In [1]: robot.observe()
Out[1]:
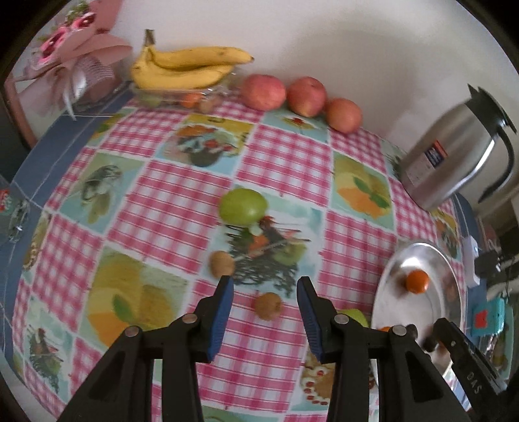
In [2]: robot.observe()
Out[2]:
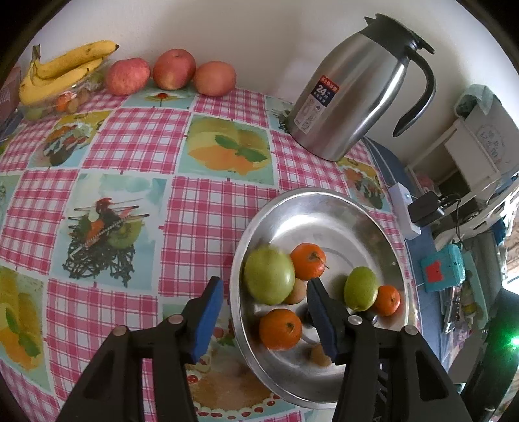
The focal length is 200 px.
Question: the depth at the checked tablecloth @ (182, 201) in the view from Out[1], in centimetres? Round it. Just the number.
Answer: 22

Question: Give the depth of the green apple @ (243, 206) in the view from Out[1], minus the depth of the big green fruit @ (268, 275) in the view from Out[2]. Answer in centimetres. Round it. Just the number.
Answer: 5

